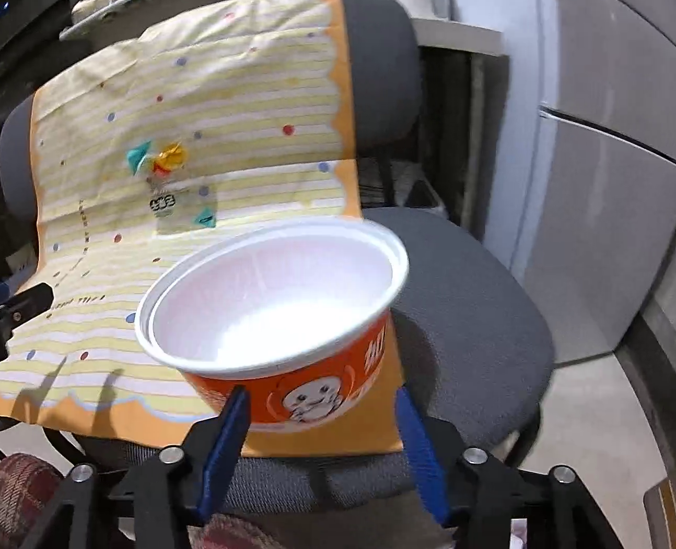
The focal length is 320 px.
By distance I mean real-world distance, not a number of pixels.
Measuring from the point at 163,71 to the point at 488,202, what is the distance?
64.4cm

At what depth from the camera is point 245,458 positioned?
0.156 meters

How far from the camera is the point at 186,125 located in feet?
1.225

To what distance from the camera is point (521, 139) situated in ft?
1.502

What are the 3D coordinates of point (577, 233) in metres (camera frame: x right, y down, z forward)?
(0.430, -0.089, 0.461)

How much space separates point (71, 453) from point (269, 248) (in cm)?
30.1

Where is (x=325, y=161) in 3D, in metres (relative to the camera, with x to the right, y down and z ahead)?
(-0.015, -0.156, 0.425)

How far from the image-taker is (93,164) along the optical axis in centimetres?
38.2

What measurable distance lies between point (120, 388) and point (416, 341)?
22.3 centimetres

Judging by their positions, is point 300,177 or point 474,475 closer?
point 474,475

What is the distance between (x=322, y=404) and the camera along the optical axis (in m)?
0.142

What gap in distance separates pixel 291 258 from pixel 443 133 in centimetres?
82.0

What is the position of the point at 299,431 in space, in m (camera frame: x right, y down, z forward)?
(-0.022, 0.090, 0.168)

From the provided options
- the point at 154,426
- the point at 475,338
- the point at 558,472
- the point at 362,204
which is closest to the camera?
the point at 558,472

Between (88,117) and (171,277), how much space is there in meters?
0.436

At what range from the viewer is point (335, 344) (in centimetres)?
12.0

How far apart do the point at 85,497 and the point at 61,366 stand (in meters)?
0.254

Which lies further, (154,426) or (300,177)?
(300,177)

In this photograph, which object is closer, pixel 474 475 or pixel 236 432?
pixel 474 475

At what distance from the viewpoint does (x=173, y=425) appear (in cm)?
16.9

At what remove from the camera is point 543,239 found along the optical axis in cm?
47.1

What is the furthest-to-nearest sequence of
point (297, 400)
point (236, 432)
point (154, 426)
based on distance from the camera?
point (154, 426)
point (297, 400)
point (236, 432)

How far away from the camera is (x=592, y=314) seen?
0.592 meters
